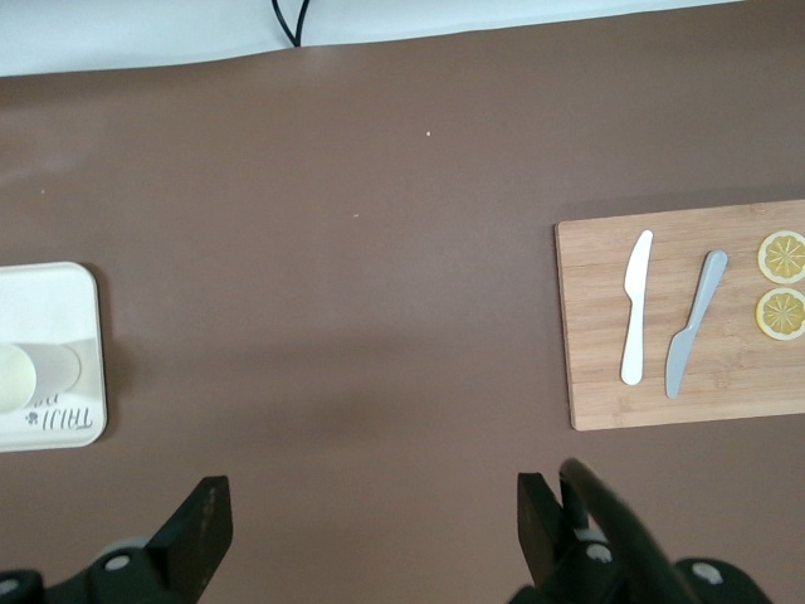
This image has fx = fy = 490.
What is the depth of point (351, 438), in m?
0.573
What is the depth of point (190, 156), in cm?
57.9
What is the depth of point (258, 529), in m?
0.578
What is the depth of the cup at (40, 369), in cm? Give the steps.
Physical span ≈ 6.1 cm
Edges: (40, 345), (40, 400)
Span in the image = 400 - 345 = 55 px
Distance from the camera = focal length × physical span / span in the image = 490 × 6.1 / 55 = 54.3 cm
